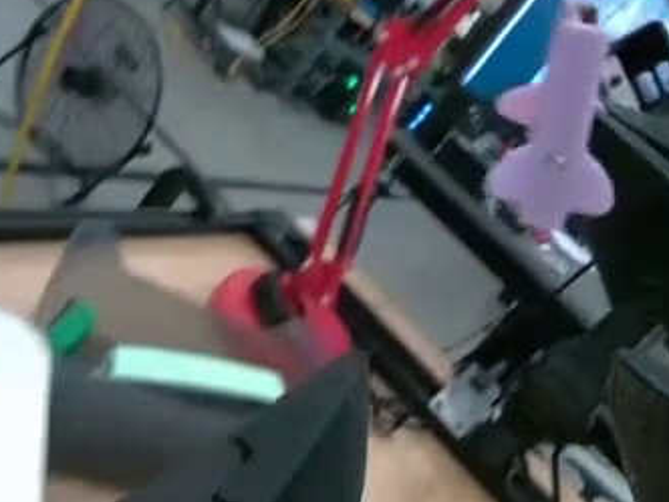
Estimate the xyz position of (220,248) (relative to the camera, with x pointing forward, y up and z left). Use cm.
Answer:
(70.1, 0.2, 11.5)

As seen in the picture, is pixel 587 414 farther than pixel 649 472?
Yes

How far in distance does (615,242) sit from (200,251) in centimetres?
51.0

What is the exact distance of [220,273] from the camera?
66.1 centimetres

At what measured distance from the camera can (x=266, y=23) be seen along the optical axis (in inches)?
187.86

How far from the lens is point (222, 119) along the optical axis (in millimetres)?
3789

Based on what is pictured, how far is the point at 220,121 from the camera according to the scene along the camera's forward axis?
373.6 centimetres

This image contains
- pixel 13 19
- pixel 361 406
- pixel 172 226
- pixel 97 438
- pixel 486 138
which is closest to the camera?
pixel 361 406

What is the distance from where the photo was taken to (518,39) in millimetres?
966

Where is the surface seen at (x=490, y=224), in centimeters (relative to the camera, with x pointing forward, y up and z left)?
(99.2, 4.1, -24.3)

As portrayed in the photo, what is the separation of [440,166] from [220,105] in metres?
3.096

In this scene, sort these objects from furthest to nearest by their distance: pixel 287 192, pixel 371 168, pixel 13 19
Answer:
pixel 287 192 → pixel 13 19 → pixel 371 168

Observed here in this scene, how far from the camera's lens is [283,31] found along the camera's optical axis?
476.9 centimetres

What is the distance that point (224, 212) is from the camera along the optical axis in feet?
2.362

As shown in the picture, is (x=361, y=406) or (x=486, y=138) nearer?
(x=361, y=406)

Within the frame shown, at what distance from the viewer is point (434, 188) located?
1.035 metres

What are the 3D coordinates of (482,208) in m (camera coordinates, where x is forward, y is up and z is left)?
(1.011, 0.067, -0.235)

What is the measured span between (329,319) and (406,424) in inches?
5.17

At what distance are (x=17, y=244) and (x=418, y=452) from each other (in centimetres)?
38.7

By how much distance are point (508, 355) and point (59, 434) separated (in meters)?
0.596

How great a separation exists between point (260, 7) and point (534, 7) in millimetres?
4124

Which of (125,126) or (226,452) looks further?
(125,126)

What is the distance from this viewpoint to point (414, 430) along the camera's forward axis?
65.2 centimetres
